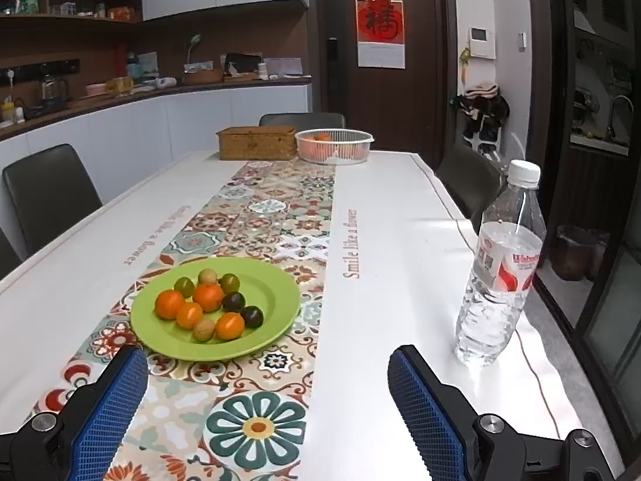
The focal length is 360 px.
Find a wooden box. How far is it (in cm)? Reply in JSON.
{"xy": [241, 143], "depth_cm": 117.5}
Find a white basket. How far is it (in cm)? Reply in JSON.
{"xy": [348, 145], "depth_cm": 107.1}
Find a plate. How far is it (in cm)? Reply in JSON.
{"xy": [270, 288], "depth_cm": 48.6}
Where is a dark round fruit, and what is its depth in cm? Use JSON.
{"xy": [251, 315], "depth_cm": 41.8}
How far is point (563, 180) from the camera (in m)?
1.46
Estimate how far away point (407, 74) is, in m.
2.16
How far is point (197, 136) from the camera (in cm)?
216.9
